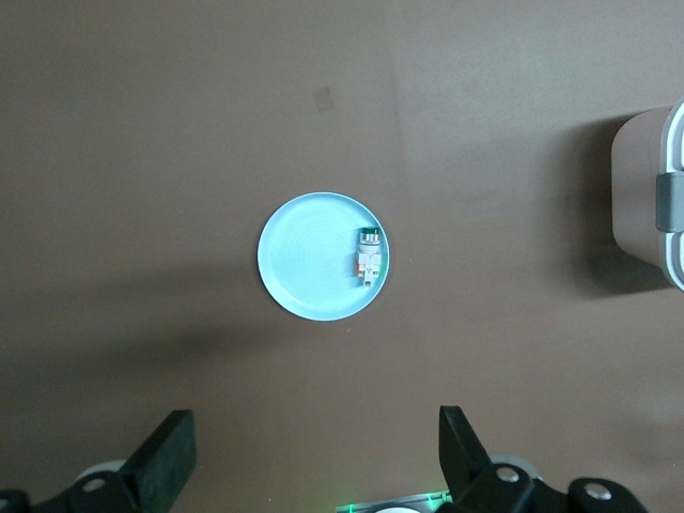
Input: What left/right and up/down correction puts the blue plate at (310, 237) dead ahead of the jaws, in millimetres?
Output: I'd say 40 mm left and 58 mm up.
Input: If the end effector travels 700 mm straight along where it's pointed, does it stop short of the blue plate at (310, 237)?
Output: no
